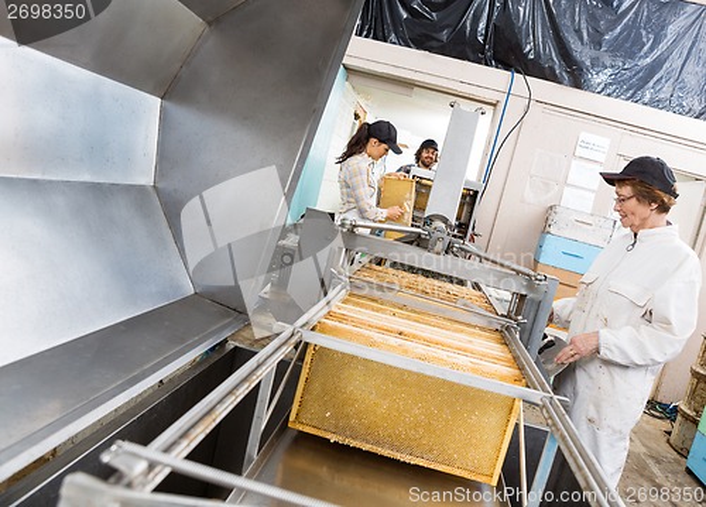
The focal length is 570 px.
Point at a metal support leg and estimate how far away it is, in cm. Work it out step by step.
Pixel: (259, 420)
Endpoints: (244, 472), (271, 369)
Span in pixels = √((271 − 244)² + (472 − 369)²) = 106 px
Physical span ≈ 27.9 cm
Distance = focal length × physical span / span in pixels = 570 × 27.9 / 106 = 150.0 cm
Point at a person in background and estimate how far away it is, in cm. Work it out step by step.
Pixel: (629, 315)
Endpoints: (609, 485), (660, 160)
Span in pixels = √((660 − 609)² + (485 − 160)²) = 329 px
Physical span ≈ 116.0 cm
Distance = focal length × physical span / span in pixels = 570 × 116.0 / 329 = 201.0 cm
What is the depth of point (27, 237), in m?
1.393
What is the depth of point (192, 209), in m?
1.839
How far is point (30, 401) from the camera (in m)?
1.238
